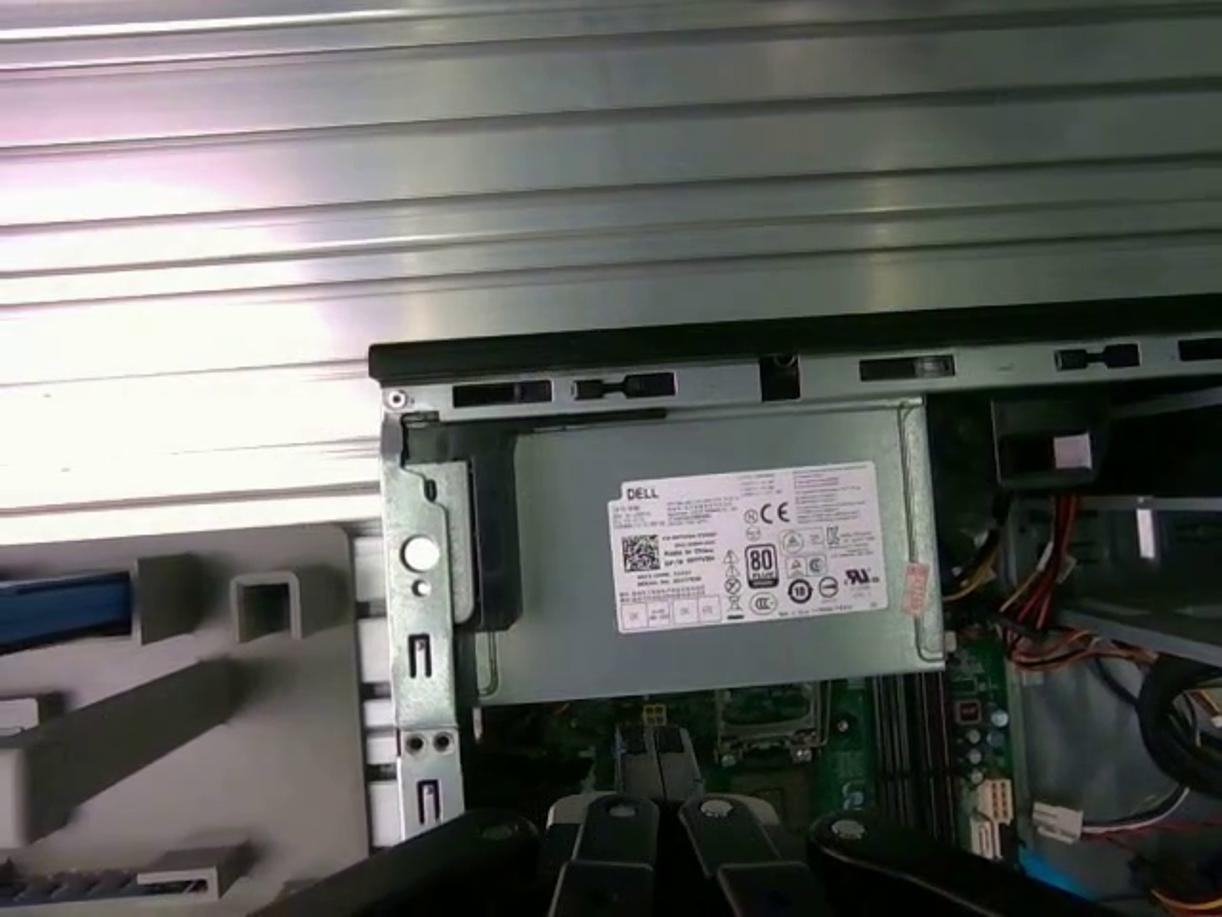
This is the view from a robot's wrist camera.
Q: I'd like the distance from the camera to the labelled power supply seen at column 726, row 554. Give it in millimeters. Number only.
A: 216
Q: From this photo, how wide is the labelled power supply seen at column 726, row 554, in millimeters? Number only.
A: 91
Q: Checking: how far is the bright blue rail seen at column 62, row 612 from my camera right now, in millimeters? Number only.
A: 288
